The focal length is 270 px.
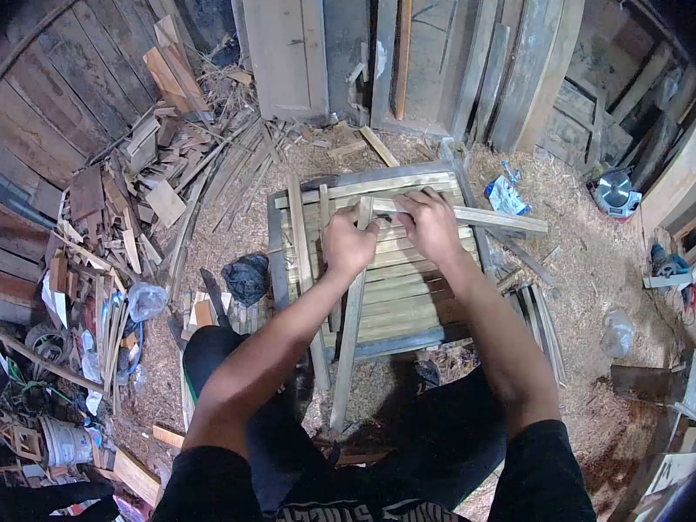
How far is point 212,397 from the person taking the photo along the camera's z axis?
0.252 m

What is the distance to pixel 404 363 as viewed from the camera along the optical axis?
71.9cm

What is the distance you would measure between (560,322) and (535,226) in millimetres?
526

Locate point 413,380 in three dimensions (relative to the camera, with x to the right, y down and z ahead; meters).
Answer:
(0.185, 0.334, 0.681)

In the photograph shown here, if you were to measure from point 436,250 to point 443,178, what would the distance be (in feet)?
0.619

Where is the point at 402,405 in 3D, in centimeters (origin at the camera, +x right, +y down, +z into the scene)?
(15.1, 39.4, 64.5)

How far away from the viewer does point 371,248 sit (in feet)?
1.283

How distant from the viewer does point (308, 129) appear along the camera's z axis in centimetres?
99.6

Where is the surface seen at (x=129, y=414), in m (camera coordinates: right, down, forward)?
(-0.995, 0.696, 0.758)

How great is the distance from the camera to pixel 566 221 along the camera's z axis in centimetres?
75.8

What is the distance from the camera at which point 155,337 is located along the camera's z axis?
857 mm

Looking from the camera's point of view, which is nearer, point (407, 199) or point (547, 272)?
point (407, 199)

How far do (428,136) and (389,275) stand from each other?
709mm

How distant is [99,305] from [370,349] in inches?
49.30

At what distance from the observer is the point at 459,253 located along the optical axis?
15.25 inches

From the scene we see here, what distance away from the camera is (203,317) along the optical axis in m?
0.792

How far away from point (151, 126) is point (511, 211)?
1.598 metres

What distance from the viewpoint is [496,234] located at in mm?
773

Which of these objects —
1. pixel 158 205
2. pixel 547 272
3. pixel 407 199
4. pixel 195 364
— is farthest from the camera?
pixel 158 205

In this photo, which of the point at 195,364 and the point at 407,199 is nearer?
the point at 195,364

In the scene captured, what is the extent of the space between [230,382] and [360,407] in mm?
536

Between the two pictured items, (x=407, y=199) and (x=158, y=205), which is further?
(x=158, y=205)

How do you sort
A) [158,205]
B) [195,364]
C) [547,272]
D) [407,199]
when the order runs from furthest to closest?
1. [158,205]
2. [547,272]
3. [407,199]
4. [195,364]
